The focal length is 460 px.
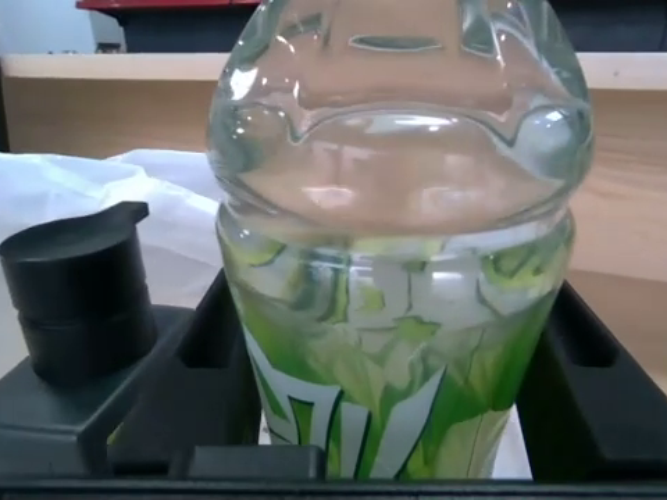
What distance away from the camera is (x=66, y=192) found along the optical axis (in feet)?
0.67

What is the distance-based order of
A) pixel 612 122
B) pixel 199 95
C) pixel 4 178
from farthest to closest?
pixel 199 95 → pixel 612 122 → pixel 4 178

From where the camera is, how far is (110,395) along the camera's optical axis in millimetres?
117

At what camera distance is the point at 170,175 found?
0.22 m

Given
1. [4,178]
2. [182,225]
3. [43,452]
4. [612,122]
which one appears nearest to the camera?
[43,452]

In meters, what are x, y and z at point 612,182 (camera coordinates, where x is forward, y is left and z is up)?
(0.373, -0.237, 0.057)

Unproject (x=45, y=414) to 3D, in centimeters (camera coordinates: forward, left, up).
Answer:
(11.2, 7.0, -4.0)

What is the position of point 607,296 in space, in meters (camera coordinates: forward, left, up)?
(0.325, -0.204, -0.035)

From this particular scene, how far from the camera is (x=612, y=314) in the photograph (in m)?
0.30

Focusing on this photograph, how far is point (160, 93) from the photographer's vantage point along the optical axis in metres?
0.50

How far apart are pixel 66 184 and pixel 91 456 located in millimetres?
135

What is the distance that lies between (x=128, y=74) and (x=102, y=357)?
364mm

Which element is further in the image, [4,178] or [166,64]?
[166,64]

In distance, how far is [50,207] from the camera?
0.20m

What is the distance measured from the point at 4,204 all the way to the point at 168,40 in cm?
221.5

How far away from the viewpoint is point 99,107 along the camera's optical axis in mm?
533

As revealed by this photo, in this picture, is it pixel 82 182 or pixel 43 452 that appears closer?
pixel 43 452

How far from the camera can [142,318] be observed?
5.12 inches

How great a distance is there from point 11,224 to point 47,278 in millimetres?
105

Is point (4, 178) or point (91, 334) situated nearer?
point (91, 334)

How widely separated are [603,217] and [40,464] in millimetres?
421

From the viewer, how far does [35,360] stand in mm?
123

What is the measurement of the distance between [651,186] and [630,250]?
58 millimetres
